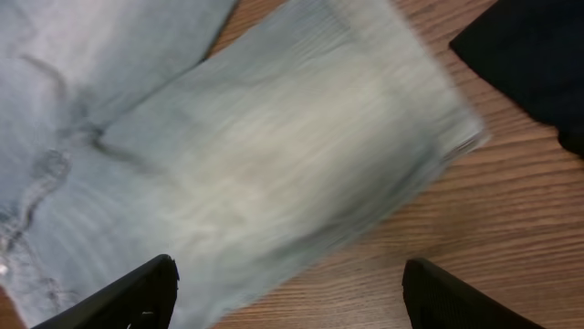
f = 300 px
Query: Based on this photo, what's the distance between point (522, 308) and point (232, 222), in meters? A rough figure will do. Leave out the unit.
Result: 0.25
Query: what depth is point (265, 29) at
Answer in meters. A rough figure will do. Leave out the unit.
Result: 0.27
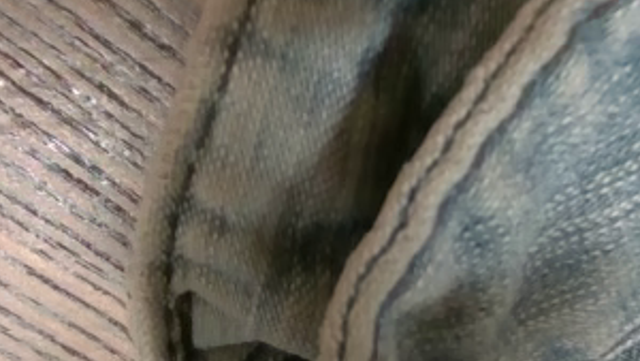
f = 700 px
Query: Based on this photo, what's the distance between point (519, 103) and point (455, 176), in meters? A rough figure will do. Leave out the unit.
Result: 0.01
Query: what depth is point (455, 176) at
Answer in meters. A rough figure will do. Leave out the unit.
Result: 0.07
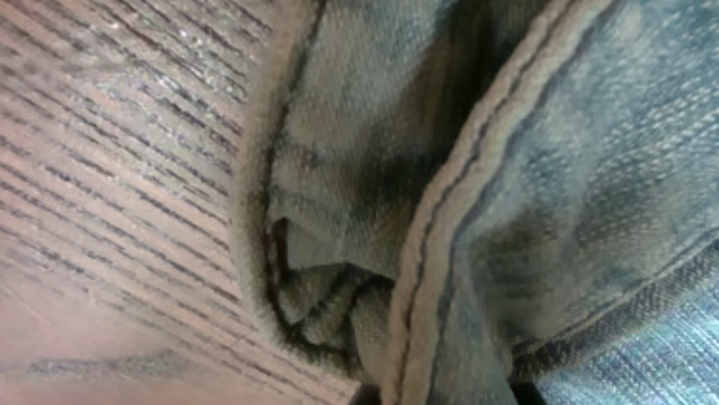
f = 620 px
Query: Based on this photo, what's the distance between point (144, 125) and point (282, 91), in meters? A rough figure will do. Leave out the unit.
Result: 0.02
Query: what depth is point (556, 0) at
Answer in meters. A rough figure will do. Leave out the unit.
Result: 0.06
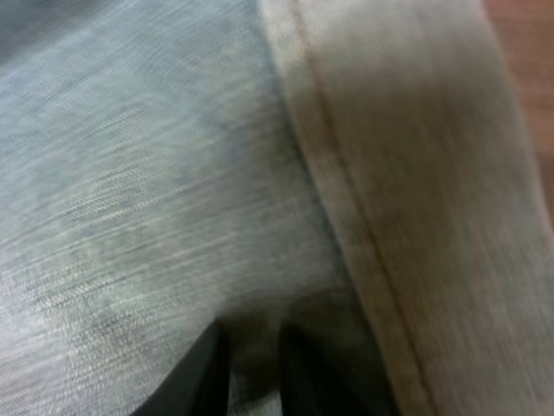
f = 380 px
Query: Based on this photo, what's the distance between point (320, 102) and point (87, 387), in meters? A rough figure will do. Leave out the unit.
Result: 0.10
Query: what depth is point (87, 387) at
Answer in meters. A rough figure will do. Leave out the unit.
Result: 0.10
